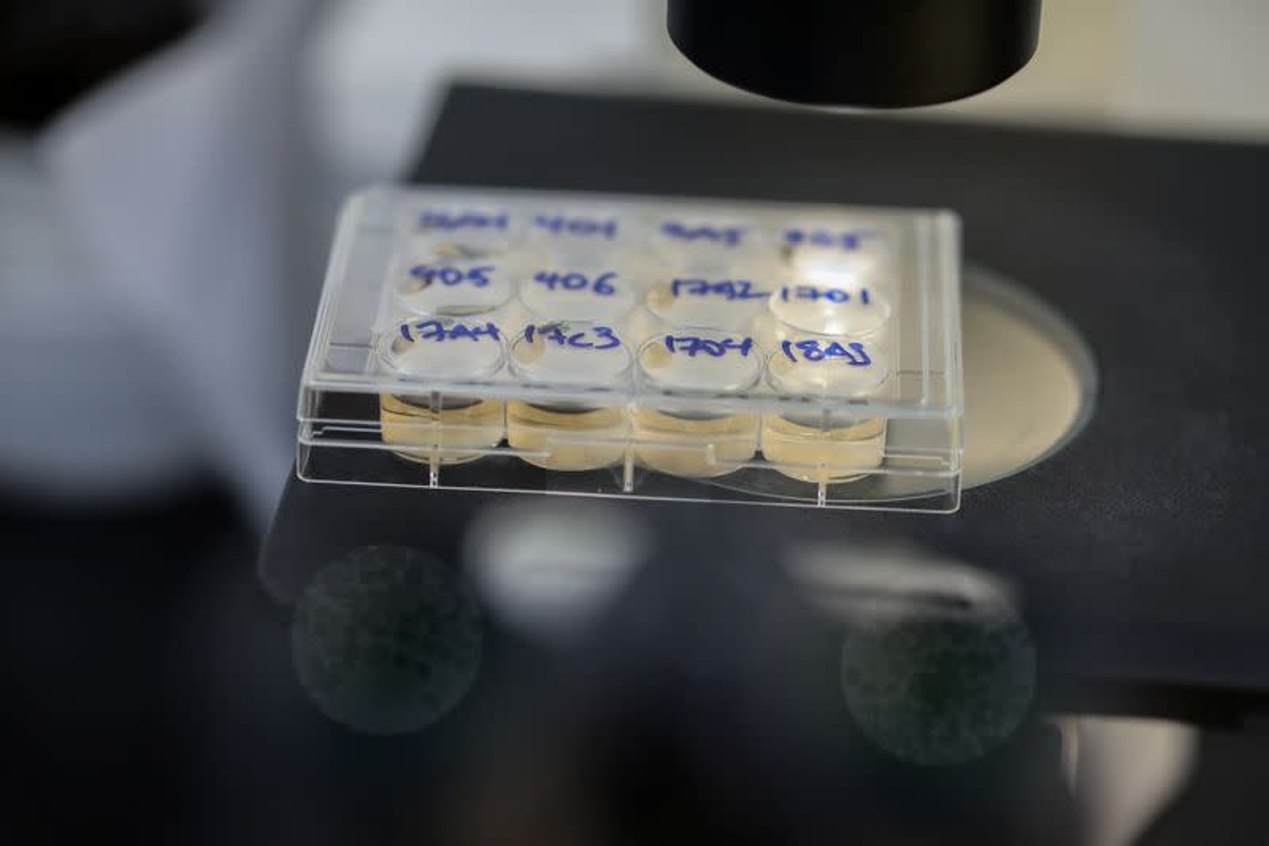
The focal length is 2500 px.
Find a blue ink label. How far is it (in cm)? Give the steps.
Location: (448, 332)
Edge pixels: (402, 332), (500, 335)
Span in pixels = sqrt((500 - 402)^2 + (335 - 332)^2) = 98 px
True span ≈ 2.0 cm
Distance = focal length * true span / span in pixels = 2500 * 2.0 / 98 = 51.0 cm
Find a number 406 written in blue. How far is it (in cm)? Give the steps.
Location: (578, 281)
Edge pixels: (533, 278), (616, 288)
Span in pixels = sqrt((616 - 533)^2 + (288 - 278)^2) = 84 px
True span ≈ 1.8 cm
Distance = focal length * true span / span in pixels = 2500 * 1.8 / 84 = 53.6 cm
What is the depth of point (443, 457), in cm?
50.7
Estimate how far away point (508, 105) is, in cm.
64.6
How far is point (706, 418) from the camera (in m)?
0.492
